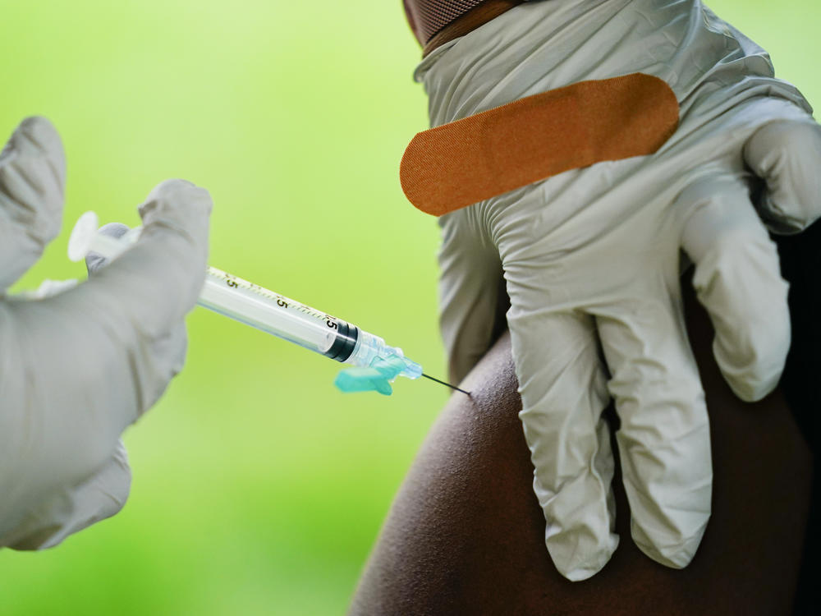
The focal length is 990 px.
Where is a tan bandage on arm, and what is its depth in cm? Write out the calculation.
Location: (538, 140)
Opposite edges: (402, 181), (676, 100)
Size in the image = sqrt((676 - 402)^2 + (181 - 100)^2) = 286 px
Real size: about 7.4 cm
Depth = focal length * real size / size in the image = 990 * 7.4 / 286 = 25.6 cm
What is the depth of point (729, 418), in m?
0.237
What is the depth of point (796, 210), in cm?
22.6
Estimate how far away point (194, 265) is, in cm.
22.5
